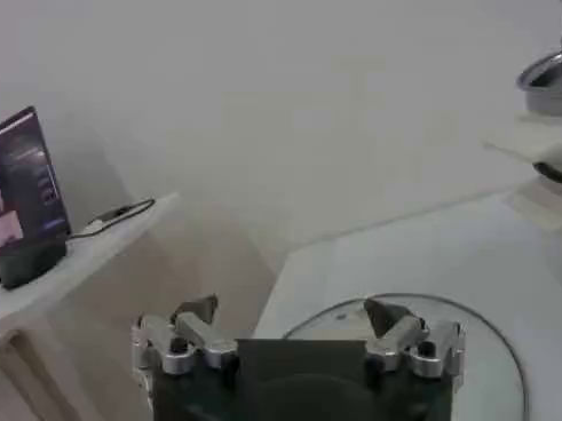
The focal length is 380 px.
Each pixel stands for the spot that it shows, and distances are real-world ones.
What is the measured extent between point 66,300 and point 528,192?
1.093 m

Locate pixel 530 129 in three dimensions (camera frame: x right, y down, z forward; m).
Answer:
(0.181, -0.059, 0.276)

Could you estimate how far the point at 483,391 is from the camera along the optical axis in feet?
1.072

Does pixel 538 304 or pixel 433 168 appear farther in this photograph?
pixel 433 168

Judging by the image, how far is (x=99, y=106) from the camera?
2.569 ft

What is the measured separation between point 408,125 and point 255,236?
37.2 cm

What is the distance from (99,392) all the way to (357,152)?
106.3cm

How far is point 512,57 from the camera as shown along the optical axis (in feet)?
1.888

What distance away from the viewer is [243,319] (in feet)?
2.940

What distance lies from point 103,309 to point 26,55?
634 mm

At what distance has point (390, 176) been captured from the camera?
2.257 feet

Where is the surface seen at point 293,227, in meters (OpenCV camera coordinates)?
(0.025, 0.034, 0.776)

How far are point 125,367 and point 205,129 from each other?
751mm

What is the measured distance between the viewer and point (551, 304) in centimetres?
38.3

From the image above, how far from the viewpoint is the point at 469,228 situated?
1.884ft

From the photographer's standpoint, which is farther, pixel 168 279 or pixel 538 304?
pixel 168 279

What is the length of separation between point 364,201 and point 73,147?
0.647 m

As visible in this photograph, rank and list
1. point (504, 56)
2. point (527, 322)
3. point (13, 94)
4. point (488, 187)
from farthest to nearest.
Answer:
1. point (13, 94)
2. point (488, 187)
3. point (504, 56)
4. point (527, 322)

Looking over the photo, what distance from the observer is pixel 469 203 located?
64.7cm

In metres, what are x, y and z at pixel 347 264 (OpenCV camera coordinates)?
(0.110, 0.090, 0.630)

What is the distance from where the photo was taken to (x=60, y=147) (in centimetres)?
84.4

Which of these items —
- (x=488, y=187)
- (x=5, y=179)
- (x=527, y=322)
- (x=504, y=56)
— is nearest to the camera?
(x=527, y=322)

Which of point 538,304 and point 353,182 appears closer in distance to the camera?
point 538,304
